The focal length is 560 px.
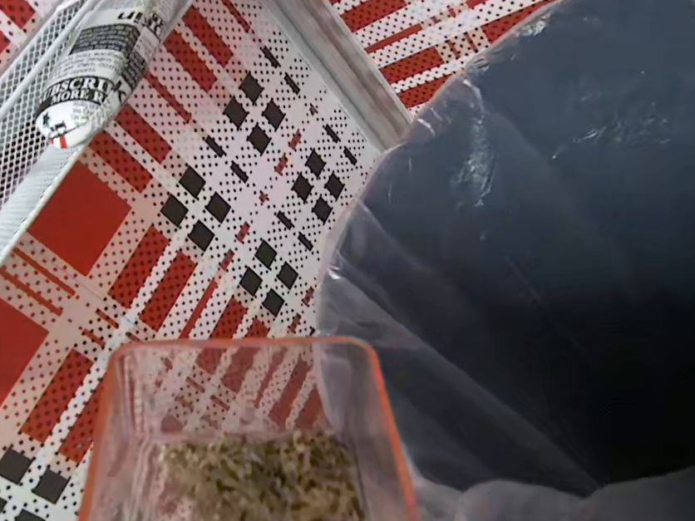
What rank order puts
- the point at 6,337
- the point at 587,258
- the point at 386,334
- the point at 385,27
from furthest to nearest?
the point at 385,27 > the point at 6,337 > the point at 587,258 > the point at 386,334

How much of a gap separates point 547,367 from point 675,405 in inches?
3.39

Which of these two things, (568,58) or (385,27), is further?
(385,27)

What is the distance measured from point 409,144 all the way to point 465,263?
0.06 meters

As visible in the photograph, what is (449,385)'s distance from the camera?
249mm

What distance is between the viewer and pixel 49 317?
39.8cm

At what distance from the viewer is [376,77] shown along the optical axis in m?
0.61

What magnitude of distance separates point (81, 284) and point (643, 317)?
37.4 cm

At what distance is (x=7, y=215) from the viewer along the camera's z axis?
322 mm

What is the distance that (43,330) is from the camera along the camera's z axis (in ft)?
1.29

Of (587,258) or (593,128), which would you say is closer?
(593,128)

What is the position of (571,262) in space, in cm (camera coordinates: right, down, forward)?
(10.9, 0.1, 30.9)

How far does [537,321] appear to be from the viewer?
0.32 meters

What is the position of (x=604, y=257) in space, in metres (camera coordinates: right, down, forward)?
(0.124, -0.001, 0.309)

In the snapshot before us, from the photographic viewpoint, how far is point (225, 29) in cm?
51.7

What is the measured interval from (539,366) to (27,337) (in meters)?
0.35

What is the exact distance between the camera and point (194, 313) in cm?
49.4
